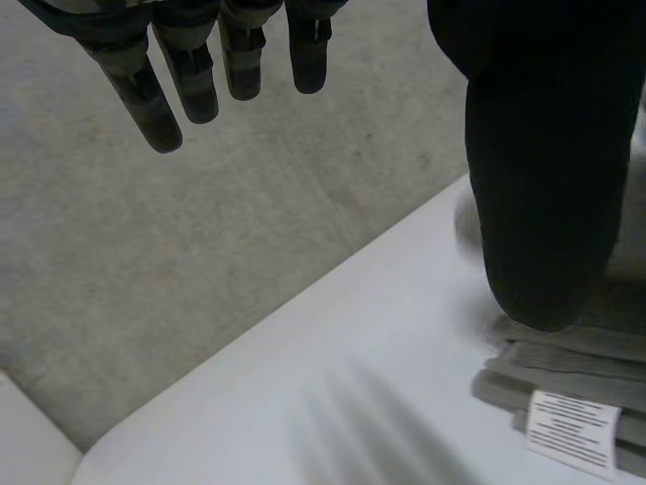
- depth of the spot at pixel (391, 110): 73.1 cm
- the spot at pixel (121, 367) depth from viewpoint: 64.2 cm
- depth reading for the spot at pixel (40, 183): 58.4 cm
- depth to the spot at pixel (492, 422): 27.3 cm
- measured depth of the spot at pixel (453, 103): 76.7 cm
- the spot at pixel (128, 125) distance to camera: 61.1 cm
